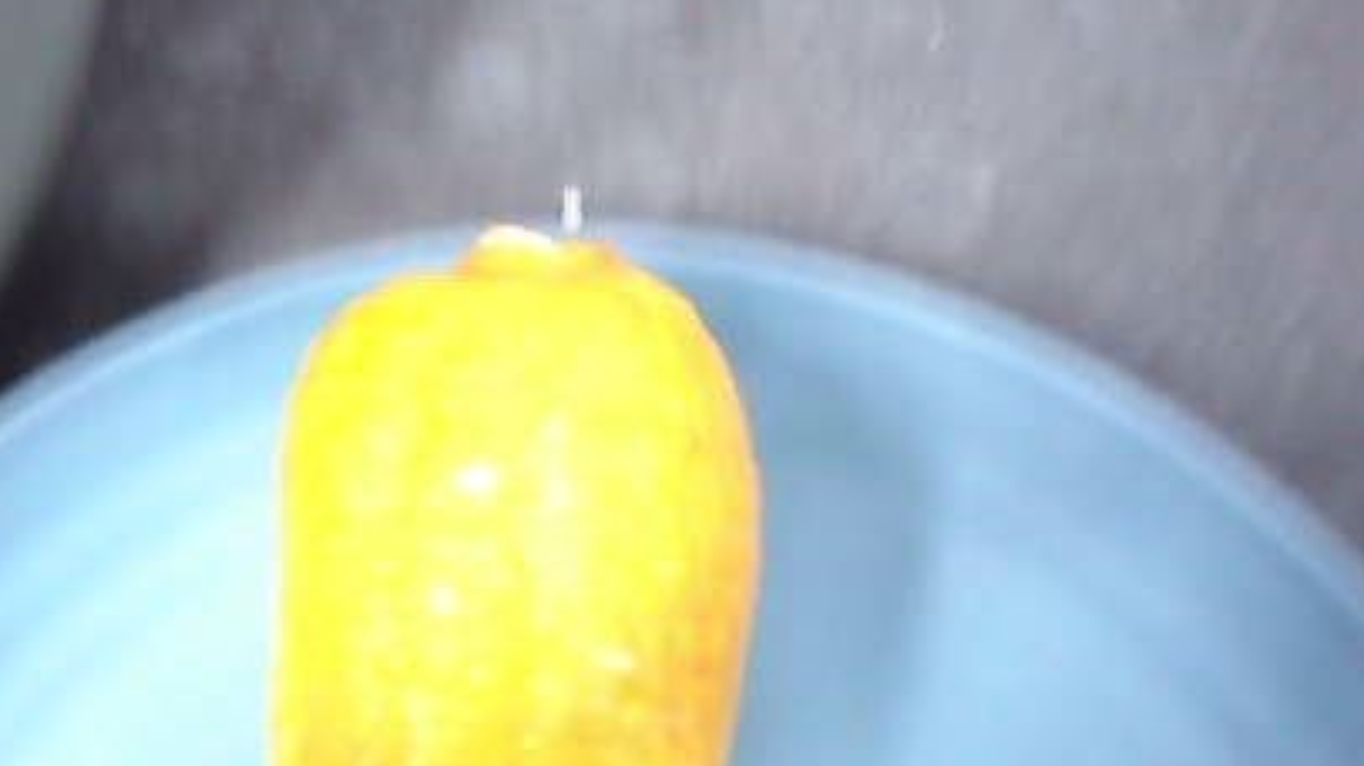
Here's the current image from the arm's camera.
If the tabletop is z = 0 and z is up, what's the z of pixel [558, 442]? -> Its height is 7.5 cm.
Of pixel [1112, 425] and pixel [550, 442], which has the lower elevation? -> It's pixel [1112, 425].
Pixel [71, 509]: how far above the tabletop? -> It's 1.8 cm up.
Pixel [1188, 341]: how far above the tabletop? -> It's 0.0 cm up.
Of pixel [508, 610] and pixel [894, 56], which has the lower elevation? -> Pixel [894, 56] is lower.
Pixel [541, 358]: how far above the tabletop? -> It's 7.4 cm up.
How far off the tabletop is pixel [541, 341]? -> Its height is 7.3 cm.
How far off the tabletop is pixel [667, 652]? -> Its height is 7.0 cm.
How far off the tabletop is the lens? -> It's 17.6 cm up.
